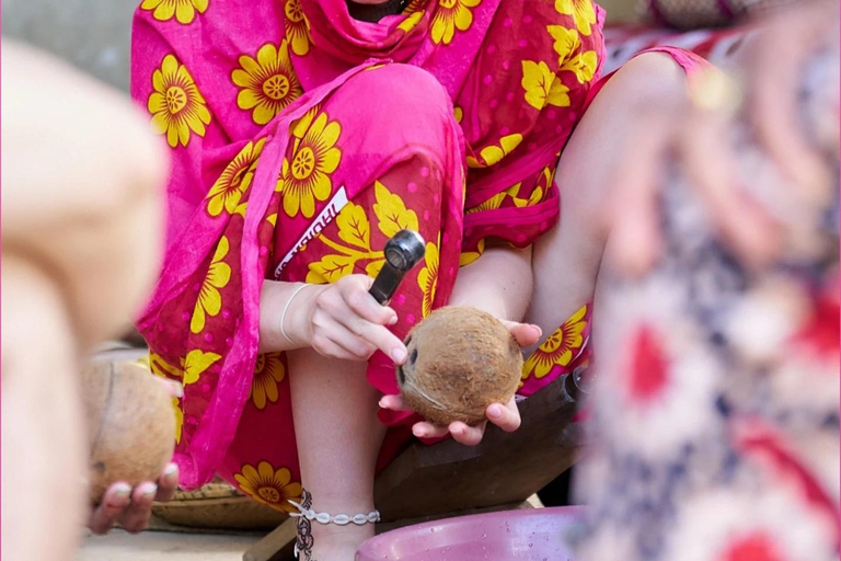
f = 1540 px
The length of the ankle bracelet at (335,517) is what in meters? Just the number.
0.10

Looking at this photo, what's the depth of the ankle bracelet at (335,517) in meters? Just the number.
1.67

